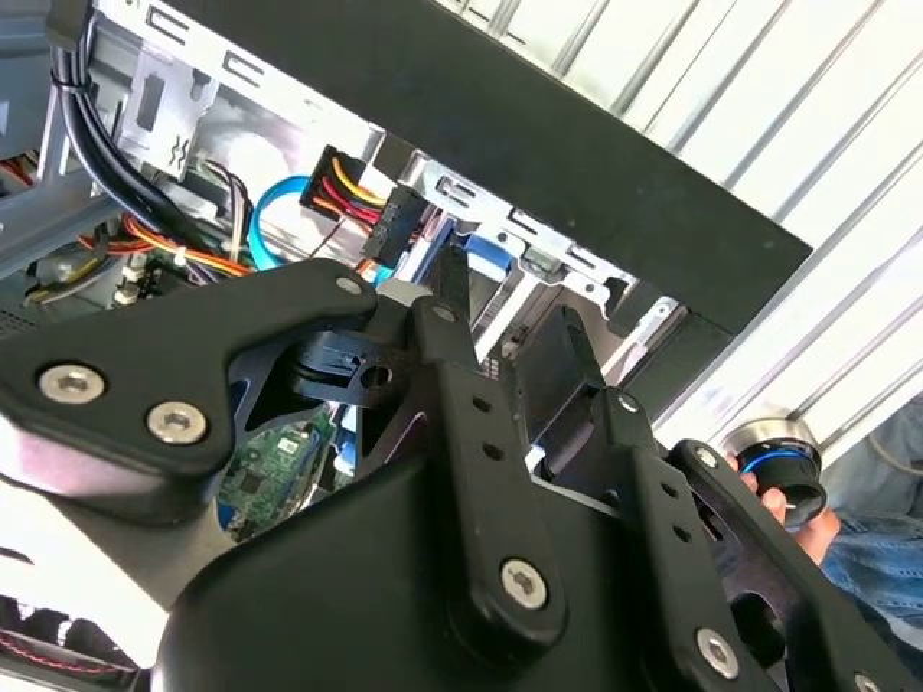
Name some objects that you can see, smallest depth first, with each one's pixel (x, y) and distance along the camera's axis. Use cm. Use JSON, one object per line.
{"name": "black power connector", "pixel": [403, 214], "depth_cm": 16.8}
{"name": "blue cable", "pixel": [263, 258], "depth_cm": 18.1}
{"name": "black power connector", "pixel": [352, 167], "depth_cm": 19.0}
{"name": "black cable bundle", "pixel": [90, 140], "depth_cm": 21.2}
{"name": "orange wire", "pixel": [133, 225], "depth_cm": 26.7}
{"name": "green circuit board", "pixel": [271, 476], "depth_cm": 45.3}

